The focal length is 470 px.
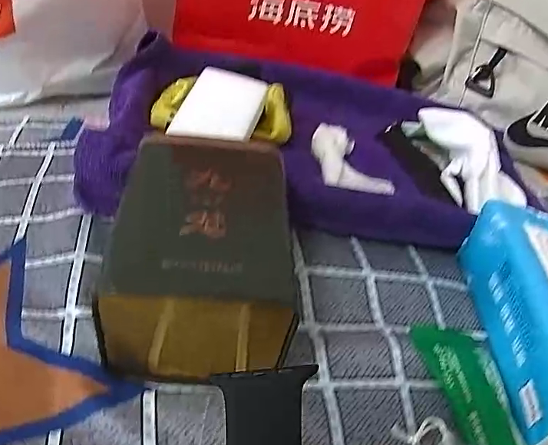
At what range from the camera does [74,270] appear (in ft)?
0.78

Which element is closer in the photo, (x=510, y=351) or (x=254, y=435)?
(x=254, y=435)

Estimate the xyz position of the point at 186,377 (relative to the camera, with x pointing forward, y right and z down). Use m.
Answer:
(0.202, -0.040, 0.069)

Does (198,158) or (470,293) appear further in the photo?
(470,293)

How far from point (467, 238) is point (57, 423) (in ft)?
0.91

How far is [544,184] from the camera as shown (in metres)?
0.49

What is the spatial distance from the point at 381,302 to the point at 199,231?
0.13 metres

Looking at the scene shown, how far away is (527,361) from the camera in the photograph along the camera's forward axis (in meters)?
0.22

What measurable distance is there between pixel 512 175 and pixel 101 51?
0.37 m

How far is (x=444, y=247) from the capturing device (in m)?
0.32

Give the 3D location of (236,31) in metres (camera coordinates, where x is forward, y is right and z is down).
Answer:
(0.425, -0.034, -0.186)

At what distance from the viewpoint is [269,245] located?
196 mm

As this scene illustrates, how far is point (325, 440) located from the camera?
19.5cm

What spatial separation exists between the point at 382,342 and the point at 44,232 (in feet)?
0.67

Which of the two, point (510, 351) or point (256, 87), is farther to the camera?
point (256, 87)

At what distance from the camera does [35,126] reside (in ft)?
1.14

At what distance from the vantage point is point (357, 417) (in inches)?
8.17
